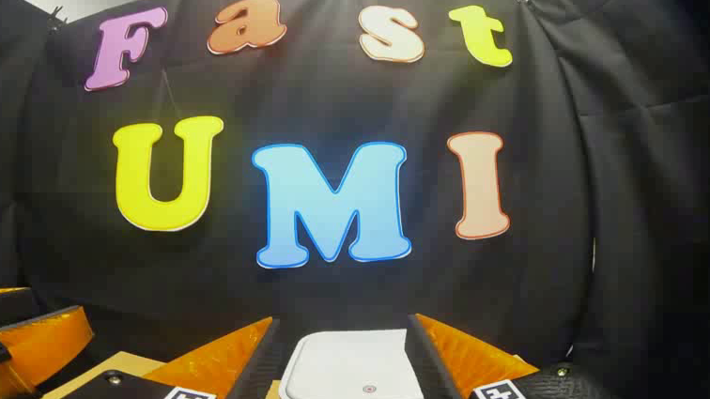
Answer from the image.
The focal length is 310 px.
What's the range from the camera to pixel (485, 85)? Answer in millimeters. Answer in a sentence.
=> Along the camera's viewing axis, pixel (485, 85) is 678 mm out.
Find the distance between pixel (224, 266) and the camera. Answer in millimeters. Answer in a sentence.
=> The distance between the lens and pixel (224, 266) is 572 mm.
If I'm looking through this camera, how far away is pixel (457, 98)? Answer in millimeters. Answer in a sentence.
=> In this image, the depth of pixel (457, 98) is roughly 665 mm.
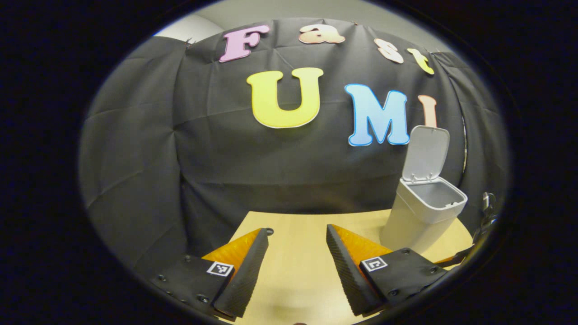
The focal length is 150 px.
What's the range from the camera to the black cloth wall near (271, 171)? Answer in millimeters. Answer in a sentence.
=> Along the camera's viewing axis, the black cloth wall near (271, 171) is 588 mm out.
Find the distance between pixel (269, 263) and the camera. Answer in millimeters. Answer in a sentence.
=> The distance between the lens and pixel (269, 263) is 378 mm.
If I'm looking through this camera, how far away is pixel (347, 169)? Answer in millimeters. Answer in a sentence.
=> In this image, the depth of pixel (347, 169) is roughly 537 mm.
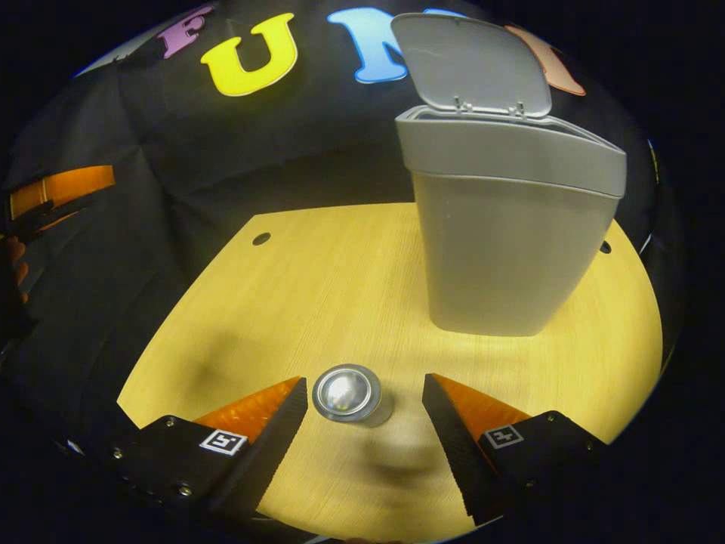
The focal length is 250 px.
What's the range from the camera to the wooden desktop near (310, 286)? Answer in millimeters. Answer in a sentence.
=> Along the camera's viewing axis, the wooden desktop near (310, 286) is 396 mm out.
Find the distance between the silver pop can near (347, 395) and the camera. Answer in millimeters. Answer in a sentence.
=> The distance between the lens and the silver pop can near (347, 395) is 154 mm.
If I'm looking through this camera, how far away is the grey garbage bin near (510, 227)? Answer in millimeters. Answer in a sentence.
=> In this image, the depth of the grey garbage bin near (510, 227) is roughly 144 mm.
